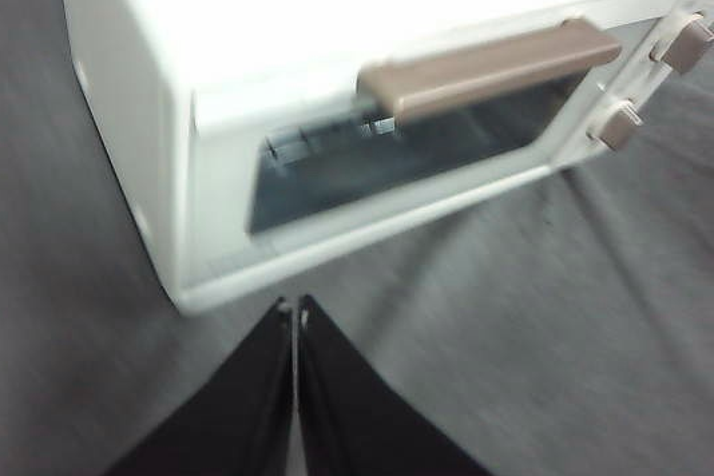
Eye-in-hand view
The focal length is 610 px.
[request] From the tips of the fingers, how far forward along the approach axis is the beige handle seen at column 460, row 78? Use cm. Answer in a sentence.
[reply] Measured along the approach axis, the fingertips are short of the beige handle seen at column 460, row 78 by 15.4 centimetres.
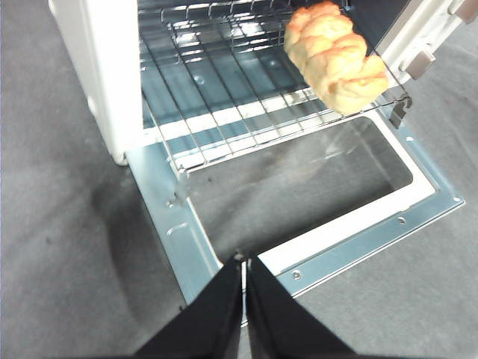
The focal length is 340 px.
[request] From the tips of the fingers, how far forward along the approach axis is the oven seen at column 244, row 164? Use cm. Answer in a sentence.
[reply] Measured along the approach axis, the fingertips are short of the oven seen at column 244, row 164 by 23.5 centimetres.
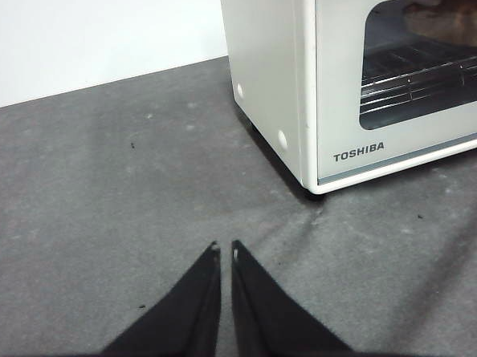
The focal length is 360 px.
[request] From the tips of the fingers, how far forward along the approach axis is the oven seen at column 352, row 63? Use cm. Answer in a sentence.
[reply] Measured along the approach axis, the fingertips are short of the oven seen at column 352, row 63 by 13.9 centimetres.
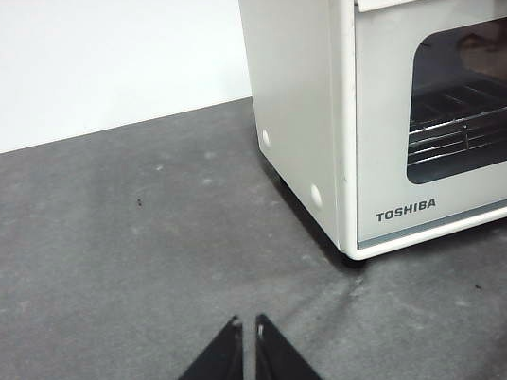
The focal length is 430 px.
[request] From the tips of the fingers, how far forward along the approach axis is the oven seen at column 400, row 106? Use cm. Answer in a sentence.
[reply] Measured along the approach axis, the fingertips are short of the oven seen at column 400, row 106 by 13.9 centimetres.
